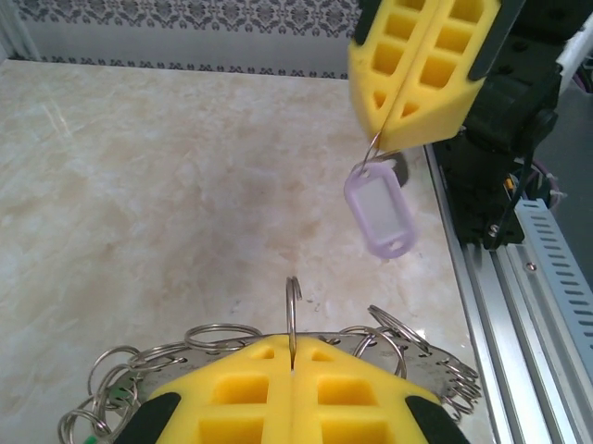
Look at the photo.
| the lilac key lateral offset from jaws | Right: 3.2 cm. |
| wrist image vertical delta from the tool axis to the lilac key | Up: 1.9 cm. |
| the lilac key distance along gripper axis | 6.8 cm. |
